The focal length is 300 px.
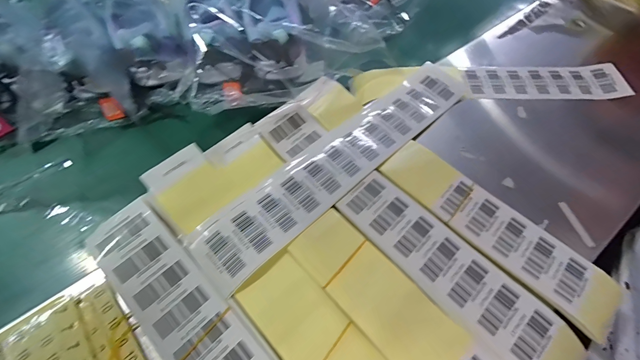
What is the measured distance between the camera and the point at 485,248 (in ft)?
0.807

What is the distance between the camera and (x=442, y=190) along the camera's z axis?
270 mm

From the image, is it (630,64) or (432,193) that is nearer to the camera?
(432,193)

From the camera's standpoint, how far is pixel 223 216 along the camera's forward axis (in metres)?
0.245

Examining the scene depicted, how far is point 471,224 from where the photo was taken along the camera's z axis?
25.5cm

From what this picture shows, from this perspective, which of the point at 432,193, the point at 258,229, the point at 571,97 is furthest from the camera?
the point at 571,97

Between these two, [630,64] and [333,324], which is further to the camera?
[630,64]

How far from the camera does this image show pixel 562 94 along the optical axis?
13.29 inches

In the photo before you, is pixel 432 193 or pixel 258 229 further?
pixel 432 193

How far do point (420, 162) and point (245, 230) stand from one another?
6.75 inches

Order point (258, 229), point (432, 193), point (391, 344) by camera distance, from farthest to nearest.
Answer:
1. point (432, 193)
2. point (258, 229)
3. point (391, 344)

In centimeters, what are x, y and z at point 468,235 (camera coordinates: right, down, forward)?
(12.5, 4.7, 25.0)

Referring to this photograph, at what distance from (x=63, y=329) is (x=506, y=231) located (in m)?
0.345

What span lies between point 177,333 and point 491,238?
9.96 inches

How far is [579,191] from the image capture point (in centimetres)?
27.9

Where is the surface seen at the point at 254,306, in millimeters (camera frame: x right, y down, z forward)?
(-48, 92, 219)

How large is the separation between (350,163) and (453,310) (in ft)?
0.464

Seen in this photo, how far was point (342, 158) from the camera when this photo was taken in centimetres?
27.7

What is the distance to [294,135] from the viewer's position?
0.949 feet

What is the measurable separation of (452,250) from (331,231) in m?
0.098

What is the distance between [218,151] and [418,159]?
18.7 centimetres

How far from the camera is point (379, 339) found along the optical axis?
209mm

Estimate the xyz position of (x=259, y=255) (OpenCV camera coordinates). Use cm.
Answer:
(-4.7, 5.8, 23.0)
